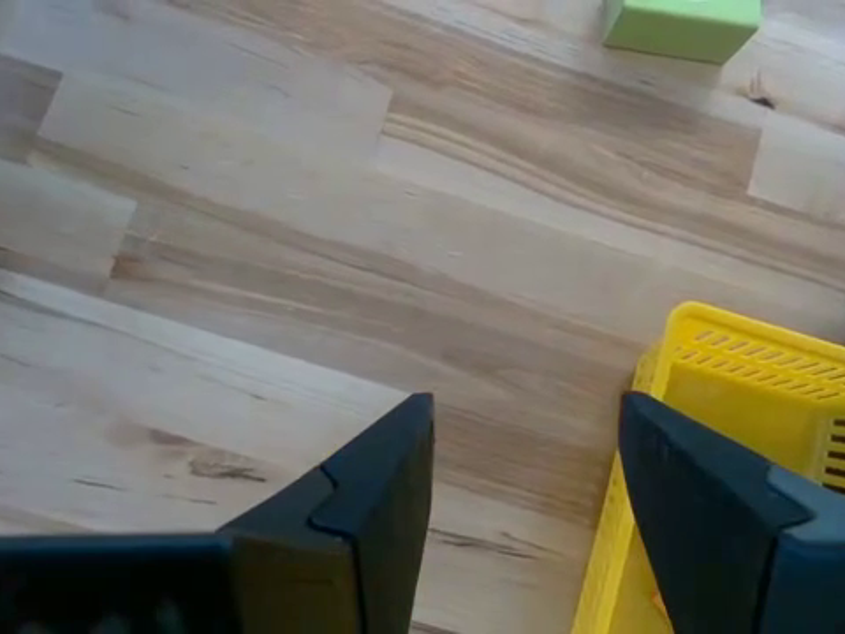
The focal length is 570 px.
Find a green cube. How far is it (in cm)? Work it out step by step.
Pixel: (692, 29)
Edges: (604, 31), (754, 31)
Apparent span = 754 - 604 = 150 px
Physical span ~ 6.5 cm
Distance = focal length * physical span / apparent span = 570 * 6.5 / 150 = 24.7 cm
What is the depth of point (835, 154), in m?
0.28
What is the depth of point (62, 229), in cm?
24.3
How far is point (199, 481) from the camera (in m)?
0.24
